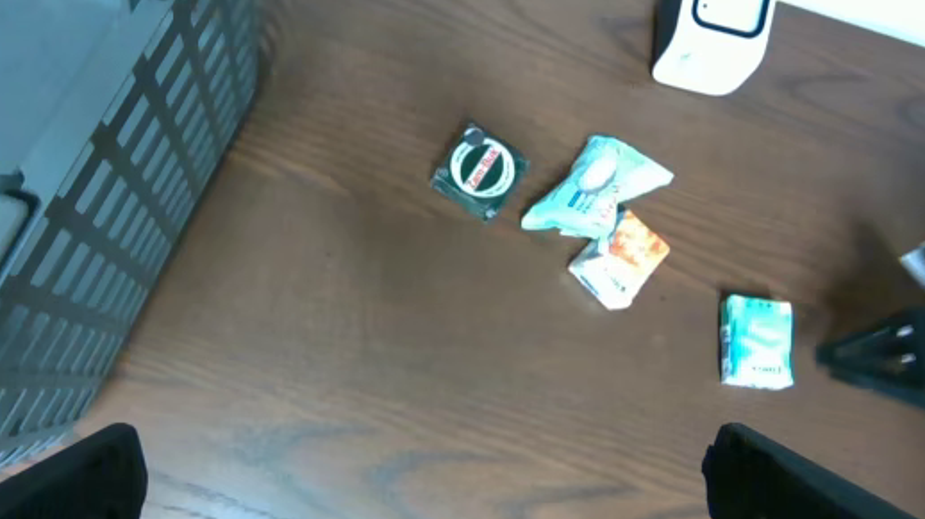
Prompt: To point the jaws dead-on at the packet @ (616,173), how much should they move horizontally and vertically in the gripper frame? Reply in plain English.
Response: Move the gripper 6.6 inches to the right and 3.3 inches down.

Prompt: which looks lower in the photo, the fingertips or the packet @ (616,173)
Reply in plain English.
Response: In the photo, the fingertips appear lower than the packet @ (616,173).

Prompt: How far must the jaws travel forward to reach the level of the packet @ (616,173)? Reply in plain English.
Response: 15.9 inches from the fingertips.

